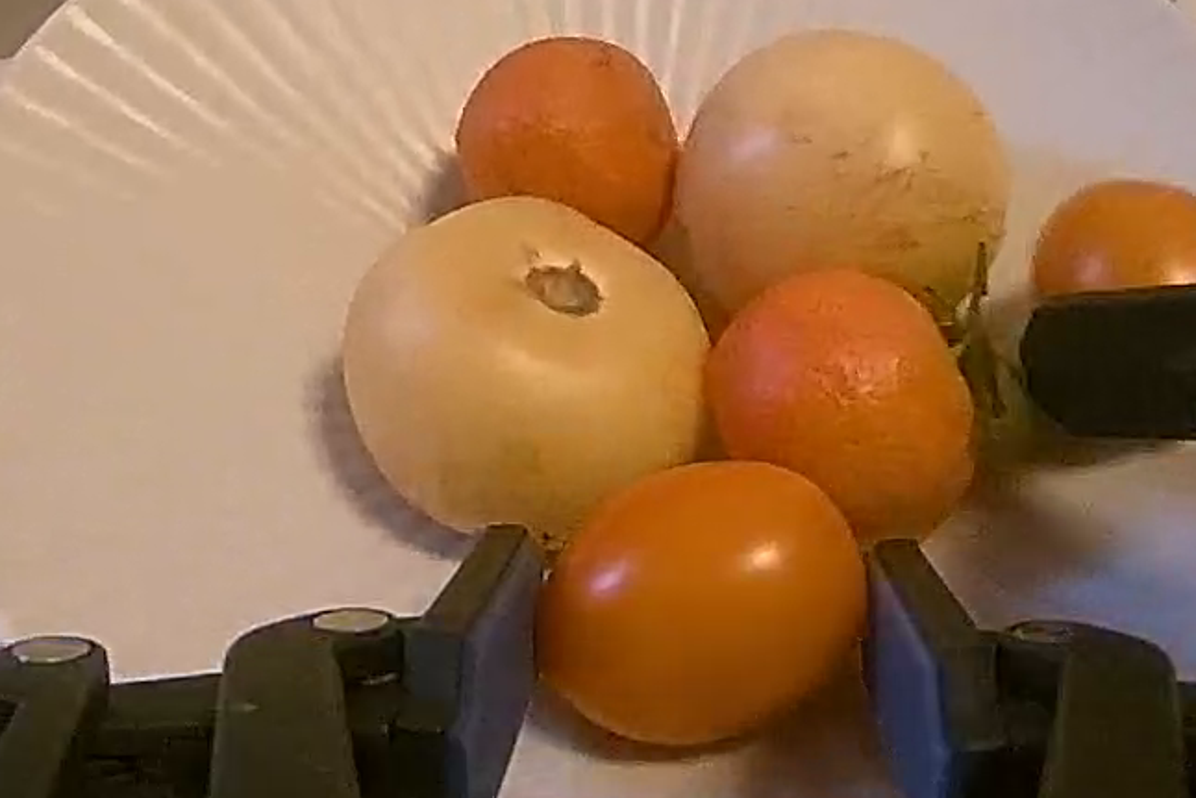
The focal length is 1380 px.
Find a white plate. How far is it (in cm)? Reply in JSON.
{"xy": [160, 223], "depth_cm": 20.4}
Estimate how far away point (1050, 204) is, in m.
0.224
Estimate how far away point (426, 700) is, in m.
0.105
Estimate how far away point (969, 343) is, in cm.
18.7
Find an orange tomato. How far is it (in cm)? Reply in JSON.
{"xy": [704, 598], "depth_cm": 14.0}
